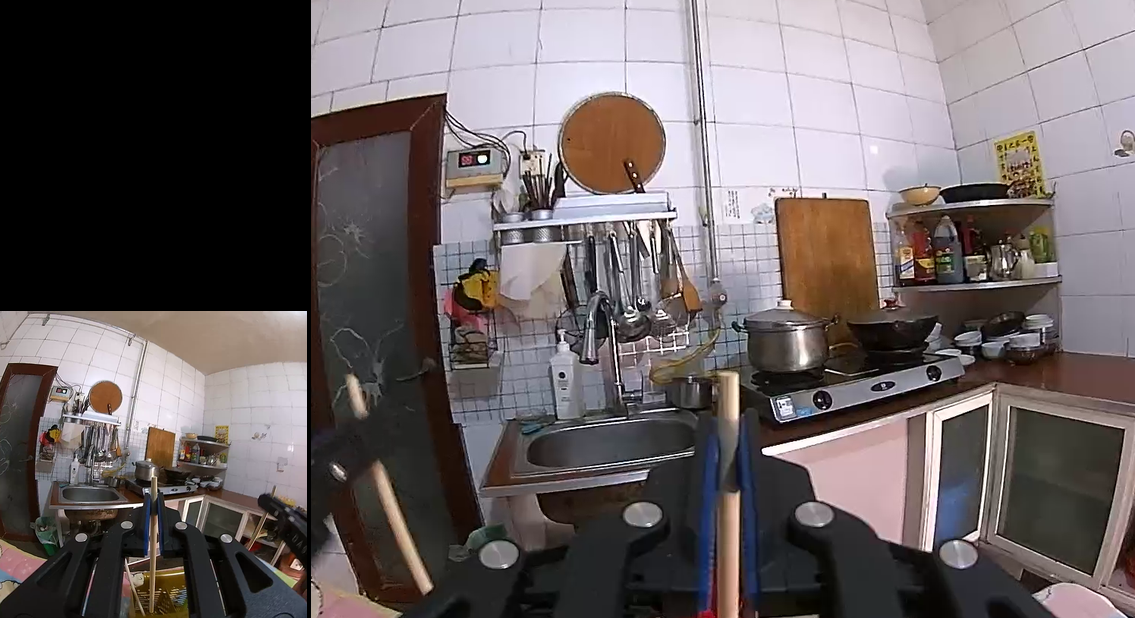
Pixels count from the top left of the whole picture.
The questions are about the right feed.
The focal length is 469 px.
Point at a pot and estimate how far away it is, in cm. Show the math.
Pixel: (787, 340)
Edge pixels: (781, 373), (785, 300)
Apparent size = sqrt((785 - 781)^2 + (373 - 300)^2) = 73 px
Actual size ≈ 21.6 cm
Distance = focal length * actual size / apparent size = 469 * 21.6 / 73 = 138.8 cm
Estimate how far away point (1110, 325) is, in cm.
137.6
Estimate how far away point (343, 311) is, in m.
1.226
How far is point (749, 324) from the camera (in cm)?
136.7
